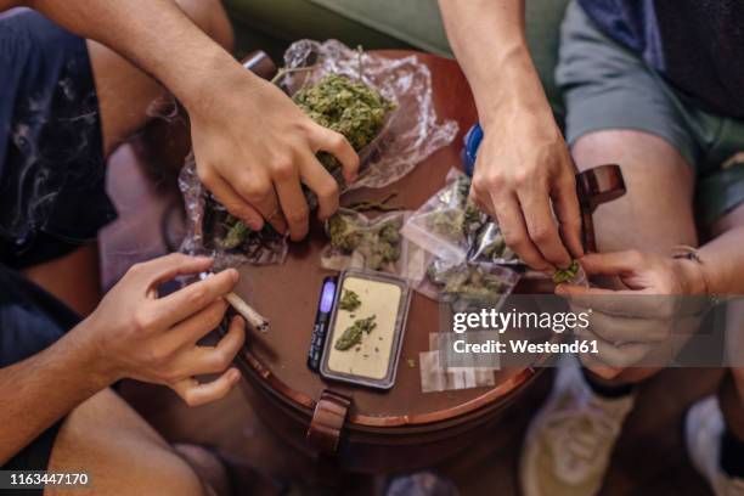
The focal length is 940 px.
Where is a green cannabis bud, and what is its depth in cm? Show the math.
Pixel: (344, 111)
Endpoints: (299, 90), (381, 129)
Size in the image = sqrt((381 - 299)^2 + (129 - 90)^2) = 91 px
Actual size: about 9.1 cm
Depth = focal length * actual size / size in the image = 940 * 9.1 / 91 = 94.0 cm
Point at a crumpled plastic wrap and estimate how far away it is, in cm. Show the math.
Pixel: (376, 157)
Endpoints: (181, 247), (429, 72)
Size in the image = sqrt((429 - 181)^2 + (247 - 72)^2) = 304 px
Actual size: about 33.0 cm
Depth = focal length * actual size / size in the image = 940 * 33.0 / 304 = 102.0 cm
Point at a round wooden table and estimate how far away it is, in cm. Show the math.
Pixel: (368, 412)
Endpoints: (347, 467), (420, 55)
Size in the image = sqrt((420 - 347)^2 + (467 - 55)^2) = 418 px
Actual size: about 41.2 cm
Depth = focal length * actual size / size in the image = 940 * 41.2 / 418 = 92.7 cm
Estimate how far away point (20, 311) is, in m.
0.968
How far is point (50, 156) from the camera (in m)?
1.020
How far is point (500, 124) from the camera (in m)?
0.881
